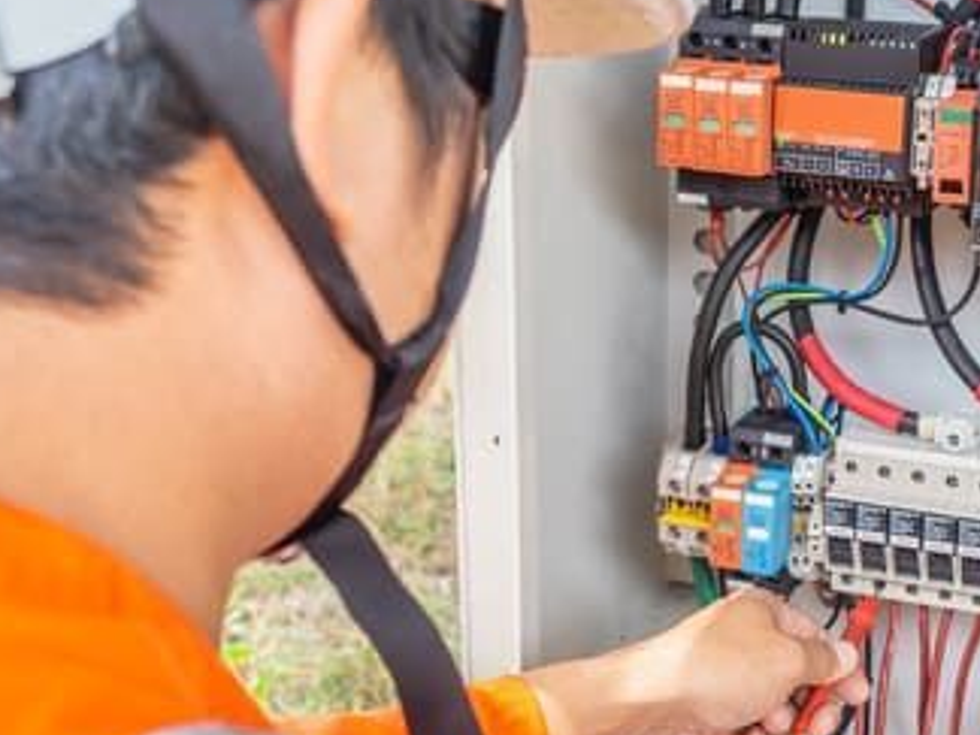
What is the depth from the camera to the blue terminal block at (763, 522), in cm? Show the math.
Edges: (770, 465), (765, 580)
Physical size across the view ≈ 9.2 cm
Apparent size = sqrt((770 - 765)^2 + (580 - 465)^2) = 115 px
Focal length ≈ 1860 px
Depth = focal length * physical size / apparent size = 1860 * 9.2 / 115 = 148.8 cm
